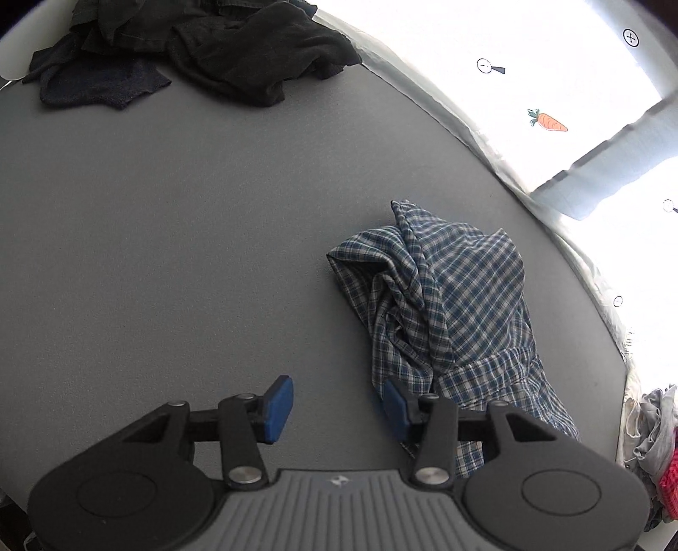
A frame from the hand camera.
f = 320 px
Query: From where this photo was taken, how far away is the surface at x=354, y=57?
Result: 323 millimetres
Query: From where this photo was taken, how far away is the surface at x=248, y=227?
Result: 266 millimetres
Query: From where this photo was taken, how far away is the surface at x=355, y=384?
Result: 263 millimetres
